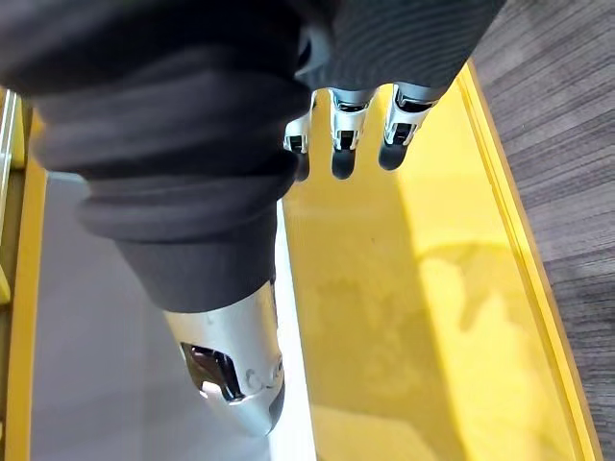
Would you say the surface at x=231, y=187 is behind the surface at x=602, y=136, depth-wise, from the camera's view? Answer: Nope.
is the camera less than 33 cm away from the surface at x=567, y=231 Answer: Nope.
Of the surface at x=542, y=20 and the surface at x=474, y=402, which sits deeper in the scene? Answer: surface at x=542, y=20
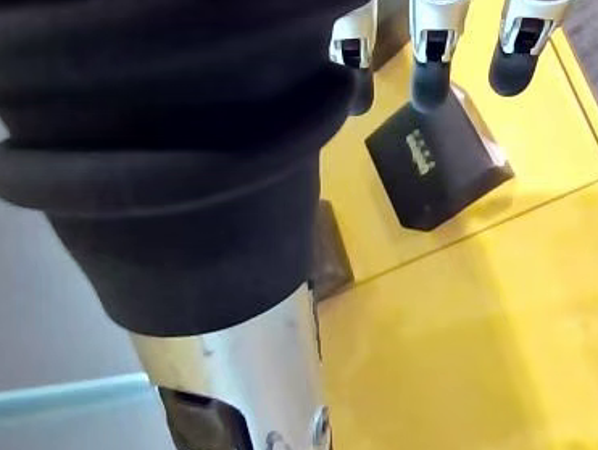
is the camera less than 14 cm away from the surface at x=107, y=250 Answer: Yep.
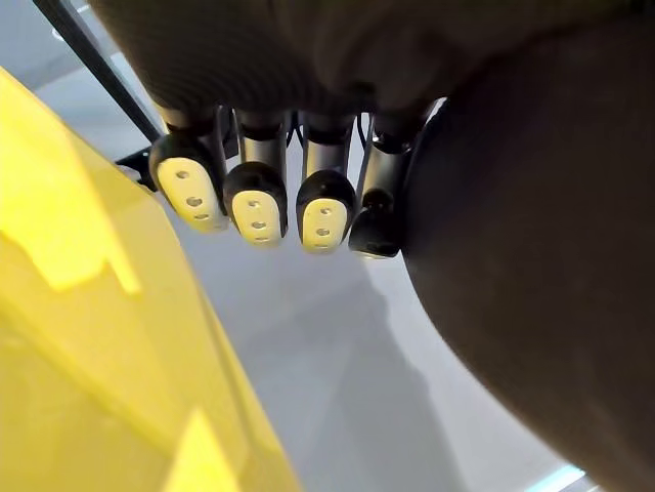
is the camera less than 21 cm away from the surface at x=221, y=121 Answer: Yep.
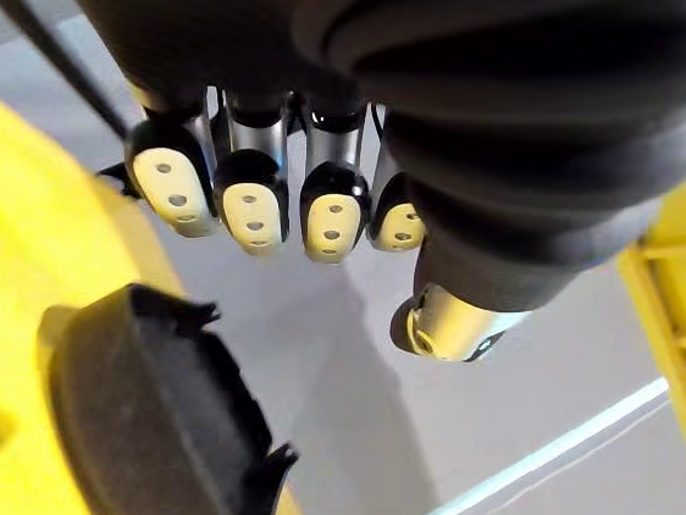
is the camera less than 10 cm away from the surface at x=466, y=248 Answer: Yep.
